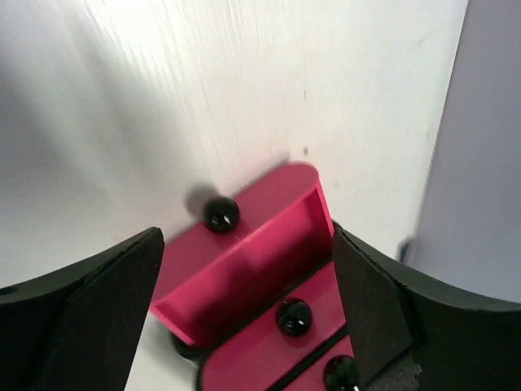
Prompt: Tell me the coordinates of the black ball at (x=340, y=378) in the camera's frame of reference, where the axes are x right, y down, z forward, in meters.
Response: [0.055, 0.122, 0.217]

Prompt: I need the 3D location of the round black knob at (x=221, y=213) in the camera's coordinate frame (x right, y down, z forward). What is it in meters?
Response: [-0.029, 0.010, 0.238]

